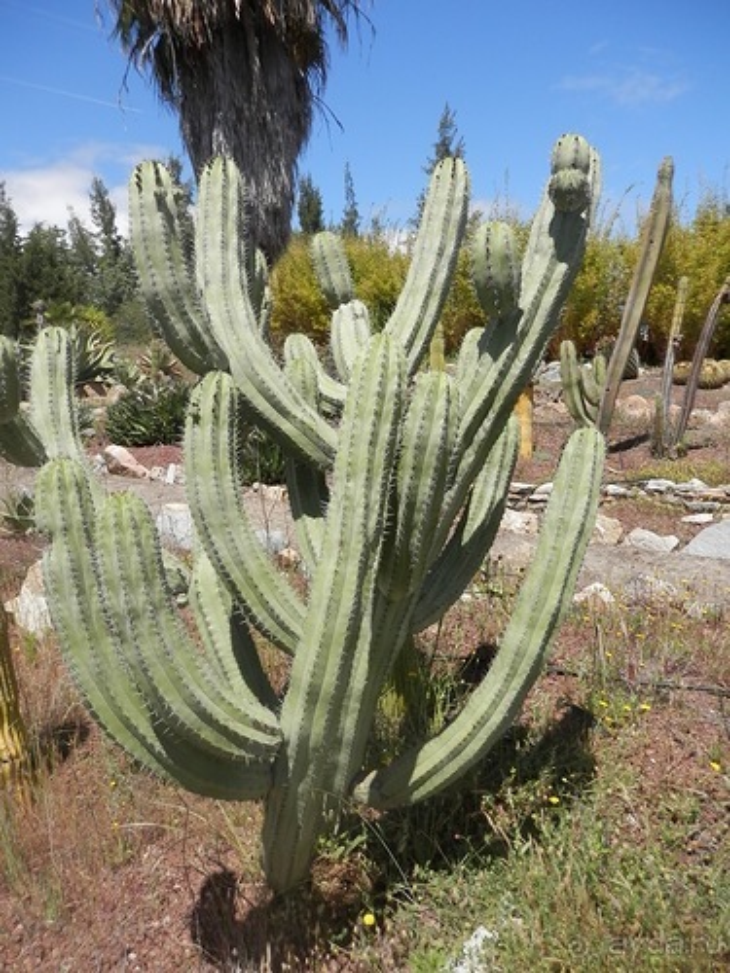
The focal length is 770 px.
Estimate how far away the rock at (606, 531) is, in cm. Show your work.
Edges: (606, 515), (606, 545)
True span ≈ 23.9 cm
Span in pixels = 545 − 515 = 30 px
Depth = focal length × true span / span in pixels = 770 × 23.9 / 30 = 613.4 cm
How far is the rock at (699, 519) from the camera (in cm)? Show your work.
Edges: (681, 519), (713, 518)
True span ≈ 28.6 cm
Span in pixels = √((713 − 681)² + (519 − 518)²) = 32 px
Depth = focal length × true span / span in pixels = 770 × 28.6 / 32 = 688.2 cm
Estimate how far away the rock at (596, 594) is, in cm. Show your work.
Edges: (573, 596), (614, 598)
True span ≈ 22.0 cm
Span in pixels = √((614 − 573)² + (598 − 596)²) = 41 px
Depth = focal length × true span / span in pixels = 770 × 22.0 / 41 = 413.2 cm
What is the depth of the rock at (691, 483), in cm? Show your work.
Edges: (673, 488), (708, 488)
True span ≈ 34.7 cm
Span in pixels = 708 − 673 = 35 px
Depth = focal length × true span / span in pixels = 770 × 34.7 / 35 = 763.4 cm
